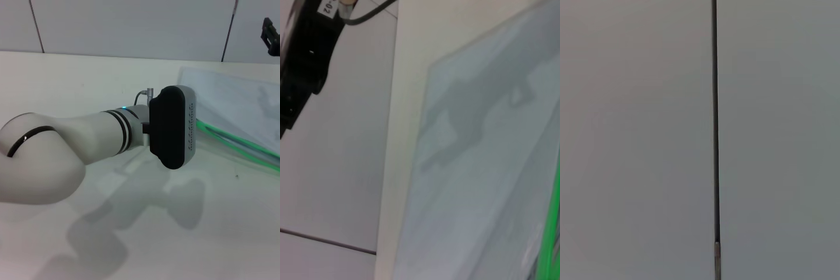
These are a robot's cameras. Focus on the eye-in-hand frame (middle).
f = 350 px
Is the point at (281, 259) nearer the camera than the point at (545, 63), or is it the reverse? Tell me briefly.
=> It's the point at (545, 63).
Say the depth of the point at (424, 43). In mm, please. Tell me briefly.
=> Depth: 475 millimetres.
Farther one, the point at (420, 249) or the point at (405, 188)? Tell me briefly.
=> The point at (405, 188) sits farther back.
Looking at this photo, is the point at (336, 218) or the point at (521, 96) farther from where the picture was taken? Tell me briefly.
=> The point at (336, 218), I'd say.
